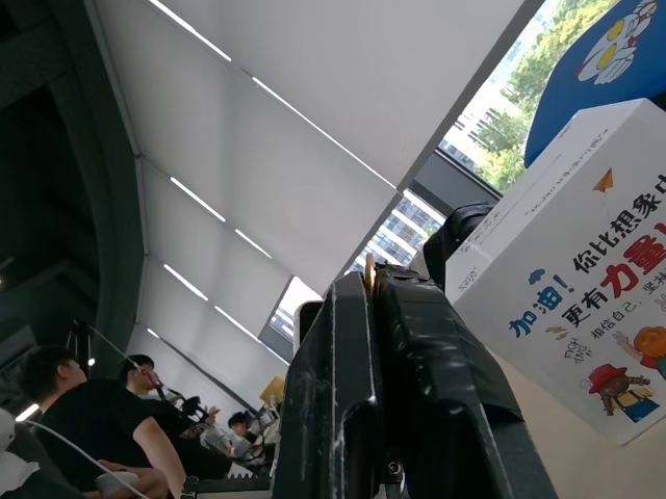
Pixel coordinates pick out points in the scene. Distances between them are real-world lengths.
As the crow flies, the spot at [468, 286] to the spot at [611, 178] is 10.0 centimetres.
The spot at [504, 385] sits 6.2 centimetres from the camera.
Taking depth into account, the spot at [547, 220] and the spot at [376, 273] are 19.6 centimetres apart.
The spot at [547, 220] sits 24.0 centimetres from the camera.
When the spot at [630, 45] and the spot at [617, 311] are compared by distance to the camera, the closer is the spot at [617, 311].
